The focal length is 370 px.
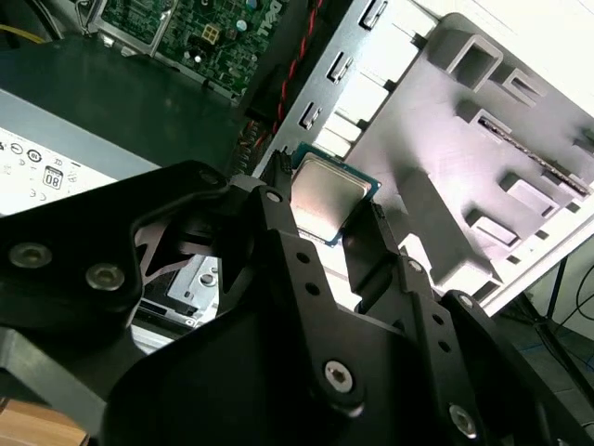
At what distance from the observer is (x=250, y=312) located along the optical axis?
77 mm

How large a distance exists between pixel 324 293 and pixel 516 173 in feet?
1.117

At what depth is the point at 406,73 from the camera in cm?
30.2

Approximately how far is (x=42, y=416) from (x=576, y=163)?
3.525ft

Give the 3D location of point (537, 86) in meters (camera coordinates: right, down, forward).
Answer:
(0.189, -0.105, 0.284)

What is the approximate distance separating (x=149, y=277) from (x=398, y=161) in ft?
0.945

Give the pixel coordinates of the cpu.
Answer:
(326, 197)

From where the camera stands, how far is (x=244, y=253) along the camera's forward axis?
0.108 meters

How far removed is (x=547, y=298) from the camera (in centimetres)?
138.3

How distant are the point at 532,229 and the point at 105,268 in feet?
1.381

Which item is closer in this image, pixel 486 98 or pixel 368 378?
pixel 368 378

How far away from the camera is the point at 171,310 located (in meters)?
0.223

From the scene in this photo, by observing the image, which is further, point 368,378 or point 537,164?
point 537,164

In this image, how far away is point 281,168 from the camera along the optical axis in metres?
0.137

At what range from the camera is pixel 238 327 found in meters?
0.072

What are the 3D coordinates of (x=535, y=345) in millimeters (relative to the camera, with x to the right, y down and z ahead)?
(1159, 603, 1763)

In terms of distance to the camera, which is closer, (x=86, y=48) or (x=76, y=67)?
(x=76, y=67)

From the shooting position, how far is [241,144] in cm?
24.8
